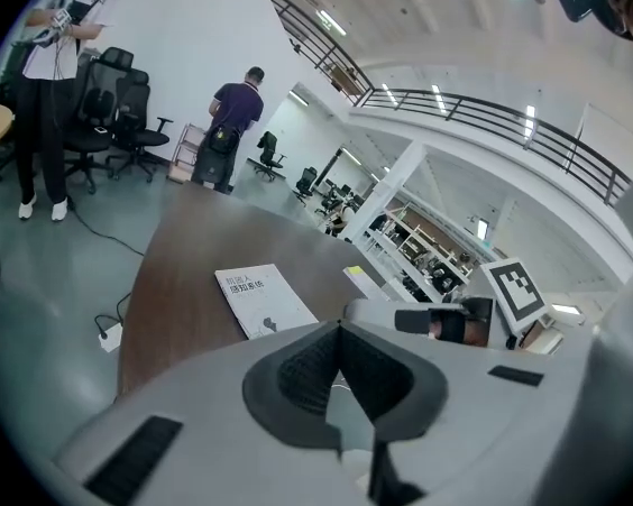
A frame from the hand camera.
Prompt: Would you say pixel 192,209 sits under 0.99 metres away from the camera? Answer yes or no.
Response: Yes.

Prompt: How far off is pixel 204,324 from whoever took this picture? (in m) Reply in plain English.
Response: Looks like 0.29 metres.

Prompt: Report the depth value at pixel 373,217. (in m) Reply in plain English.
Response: 2.80 metres, roughly.

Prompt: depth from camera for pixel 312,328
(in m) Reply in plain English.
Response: Around 0.10 metres.

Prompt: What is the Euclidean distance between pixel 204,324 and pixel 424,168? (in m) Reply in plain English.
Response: I get 4.65 metres.

